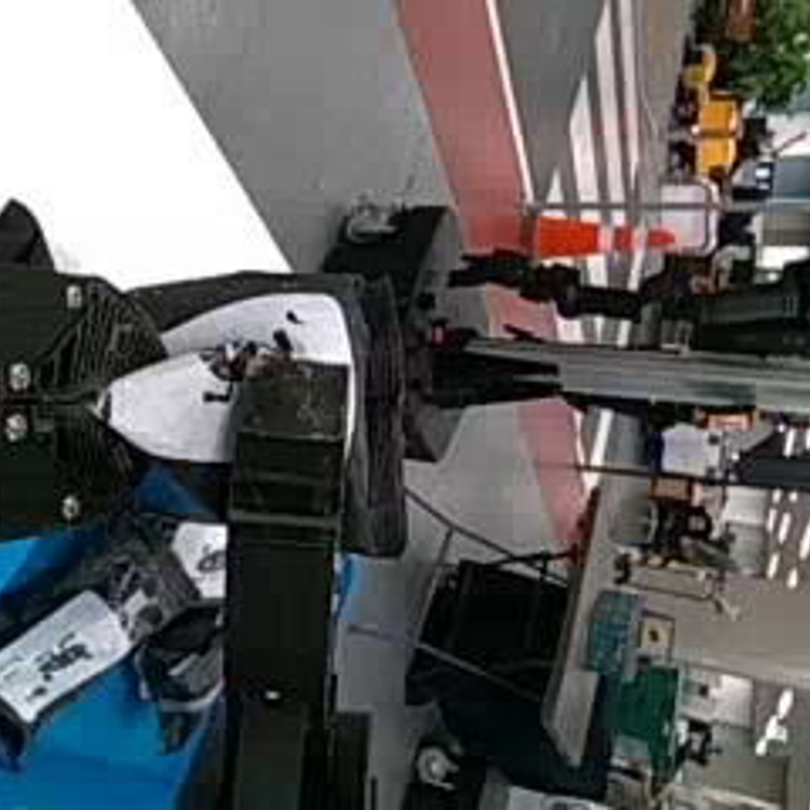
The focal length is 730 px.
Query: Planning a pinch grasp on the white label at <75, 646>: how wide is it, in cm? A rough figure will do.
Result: 4 cm
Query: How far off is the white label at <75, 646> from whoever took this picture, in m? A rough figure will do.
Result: 0.39 m
